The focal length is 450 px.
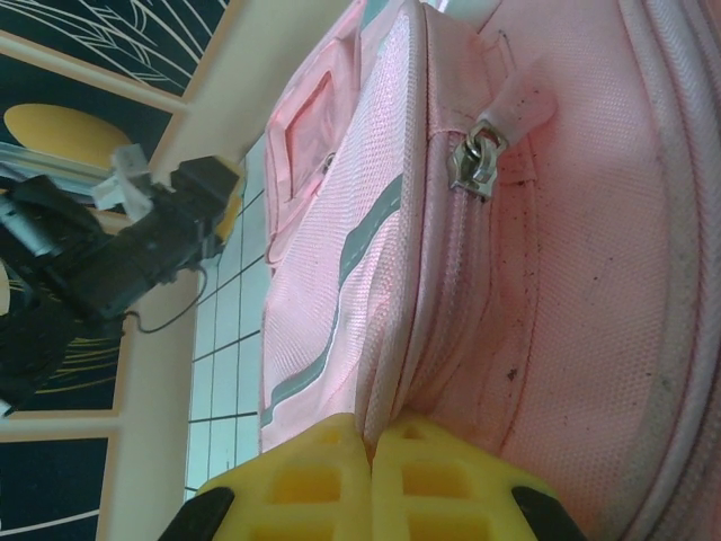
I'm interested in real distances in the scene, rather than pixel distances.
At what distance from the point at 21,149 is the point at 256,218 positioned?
0.444 metres

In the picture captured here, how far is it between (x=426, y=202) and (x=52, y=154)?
873 mm

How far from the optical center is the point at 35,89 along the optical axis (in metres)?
0.612

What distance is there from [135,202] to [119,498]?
20.61 inches

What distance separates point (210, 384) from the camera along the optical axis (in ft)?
2.237

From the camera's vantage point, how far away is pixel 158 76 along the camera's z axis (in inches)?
23.59

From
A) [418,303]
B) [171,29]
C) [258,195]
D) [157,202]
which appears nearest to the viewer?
[418,303]

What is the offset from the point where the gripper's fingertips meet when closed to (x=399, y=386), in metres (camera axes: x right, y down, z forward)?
(0.005, -0.014, -0.009)

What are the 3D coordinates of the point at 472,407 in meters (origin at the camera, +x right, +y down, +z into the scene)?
(0.025, 0.029, 0.098)

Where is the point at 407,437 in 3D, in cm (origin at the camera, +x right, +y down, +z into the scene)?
(0.8, 2.9, 7.9)

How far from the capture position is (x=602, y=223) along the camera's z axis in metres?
0.102

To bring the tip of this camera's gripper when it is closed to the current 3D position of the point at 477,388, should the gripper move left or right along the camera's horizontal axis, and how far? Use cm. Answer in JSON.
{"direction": "right", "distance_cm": 2.4}

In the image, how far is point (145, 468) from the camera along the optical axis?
718 mm

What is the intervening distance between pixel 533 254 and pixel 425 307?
0.131ft

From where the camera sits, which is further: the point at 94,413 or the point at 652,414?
the point at 94,413

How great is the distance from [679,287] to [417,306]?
5.4 centimetres

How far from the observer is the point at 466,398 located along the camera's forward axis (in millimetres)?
98

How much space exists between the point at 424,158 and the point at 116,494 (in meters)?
0.802

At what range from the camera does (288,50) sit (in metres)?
0.565

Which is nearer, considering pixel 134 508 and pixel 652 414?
pixel 652 414

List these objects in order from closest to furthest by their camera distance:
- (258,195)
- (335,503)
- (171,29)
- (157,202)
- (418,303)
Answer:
1. (335,503)
2. (418,303)
3. (157,202)
4. (171,29)
5. (258,195)

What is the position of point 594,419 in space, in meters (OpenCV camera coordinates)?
(0.048, 0.030, 0.091)

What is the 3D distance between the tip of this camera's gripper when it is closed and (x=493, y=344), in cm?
3.5

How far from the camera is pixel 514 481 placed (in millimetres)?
64

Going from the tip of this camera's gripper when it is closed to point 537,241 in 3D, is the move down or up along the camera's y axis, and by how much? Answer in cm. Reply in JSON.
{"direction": "up", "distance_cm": 4.3}

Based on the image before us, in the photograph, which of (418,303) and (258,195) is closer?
(418,303)

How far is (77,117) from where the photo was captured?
66.8cm
